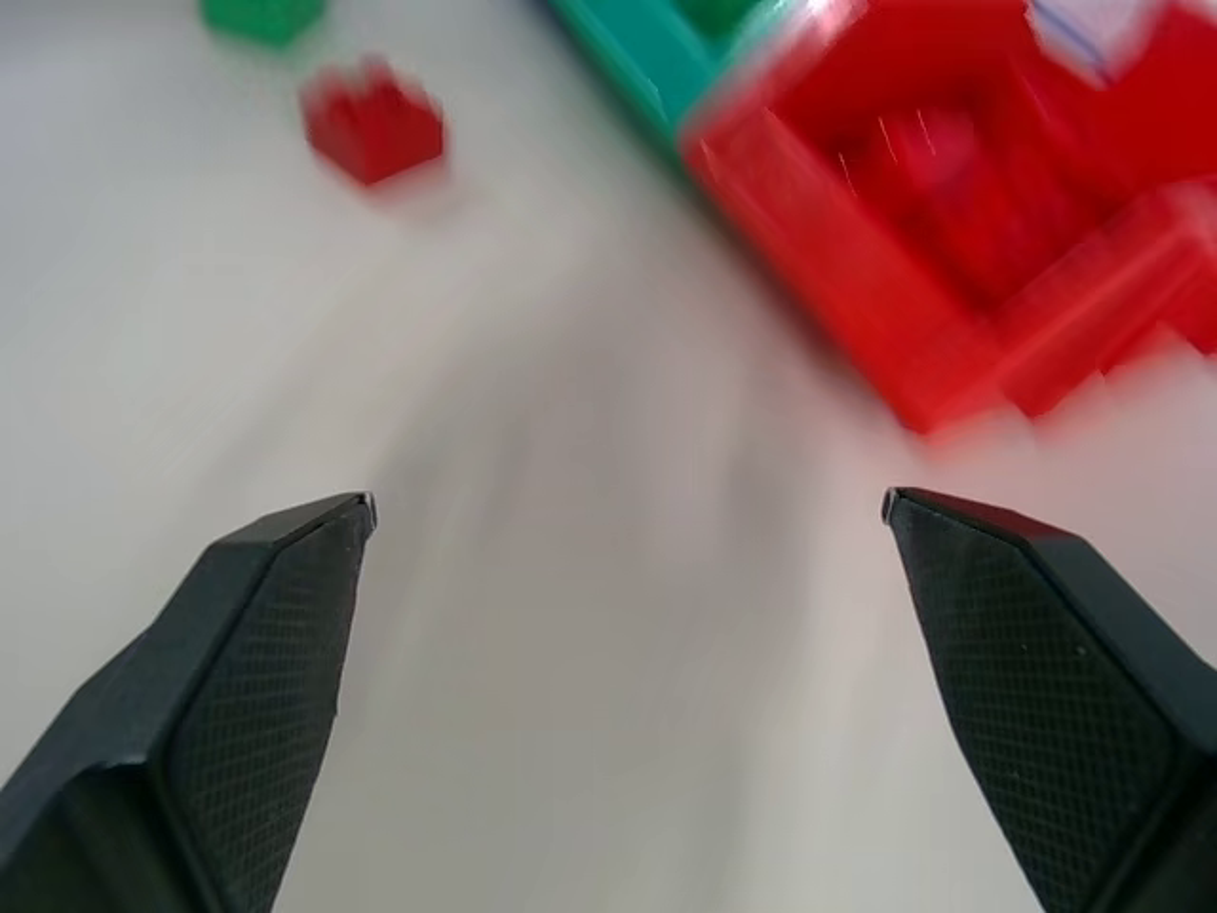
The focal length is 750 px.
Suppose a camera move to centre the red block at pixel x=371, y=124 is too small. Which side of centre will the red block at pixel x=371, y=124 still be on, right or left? Left.
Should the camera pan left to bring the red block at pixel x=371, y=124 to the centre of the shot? Yes.
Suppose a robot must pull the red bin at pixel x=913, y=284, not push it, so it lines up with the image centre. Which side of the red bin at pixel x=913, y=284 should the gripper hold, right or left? Left.
